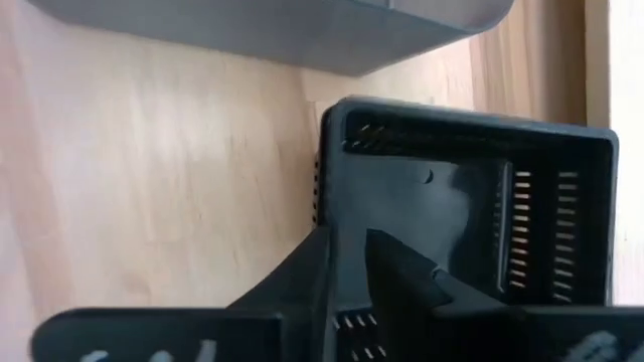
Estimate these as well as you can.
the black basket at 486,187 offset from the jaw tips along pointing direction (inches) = 3.3
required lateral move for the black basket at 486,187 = right
